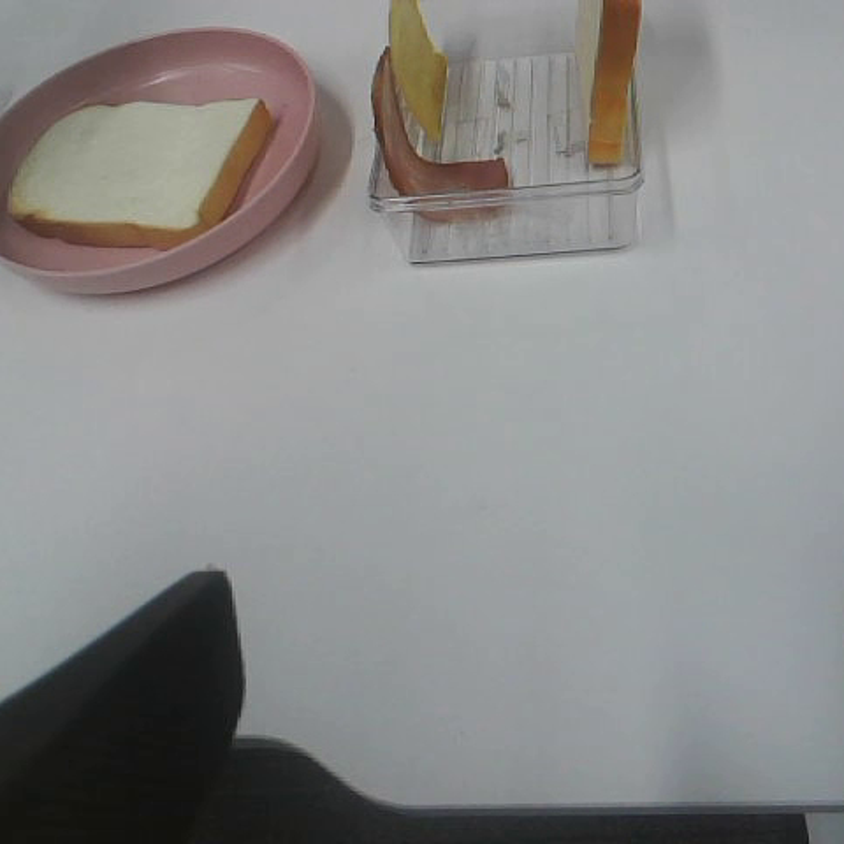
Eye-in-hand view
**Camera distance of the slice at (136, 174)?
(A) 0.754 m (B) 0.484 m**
(B) 0.484 m

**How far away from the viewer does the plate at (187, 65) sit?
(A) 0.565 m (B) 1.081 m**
(A) 0.565 m

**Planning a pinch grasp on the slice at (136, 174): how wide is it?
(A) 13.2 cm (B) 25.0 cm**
(A) 13.2 cm

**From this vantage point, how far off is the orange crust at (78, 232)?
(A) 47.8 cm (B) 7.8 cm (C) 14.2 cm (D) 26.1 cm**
(A) 47.8 cm

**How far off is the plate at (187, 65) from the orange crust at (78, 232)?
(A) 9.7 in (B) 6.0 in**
(B) 6.0 in

